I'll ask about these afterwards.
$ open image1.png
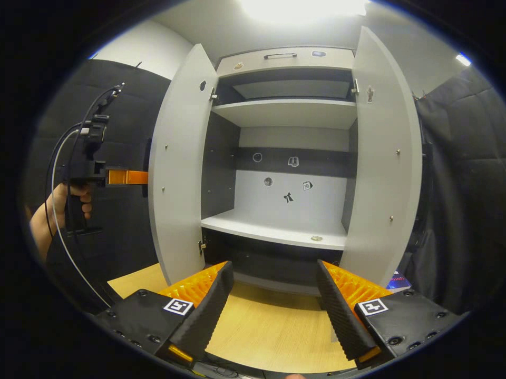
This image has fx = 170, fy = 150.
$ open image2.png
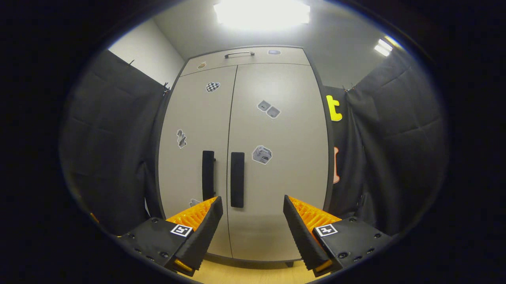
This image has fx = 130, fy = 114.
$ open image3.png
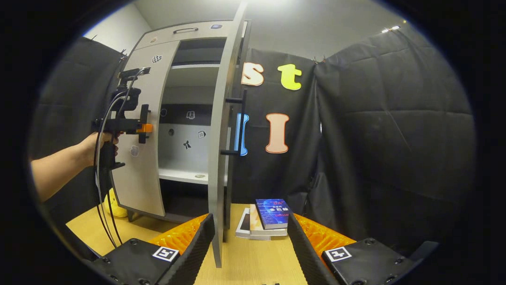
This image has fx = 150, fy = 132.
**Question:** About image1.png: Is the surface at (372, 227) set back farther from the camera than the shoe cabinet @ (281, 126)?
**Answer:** No

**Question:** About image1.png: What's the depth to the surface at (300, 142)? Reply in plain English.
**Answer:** 621 mm, roughly.

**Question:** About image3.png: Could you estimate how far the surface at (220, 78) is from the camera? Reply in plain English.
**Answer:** The depth is 184 mm.

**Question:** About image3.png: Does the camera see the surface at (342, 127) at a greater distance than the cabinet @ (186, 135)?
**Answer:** Yes

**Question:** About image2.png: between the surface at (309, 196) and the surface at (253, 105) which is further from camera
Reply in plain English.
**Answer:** The surface at (253, 105) is deeper.

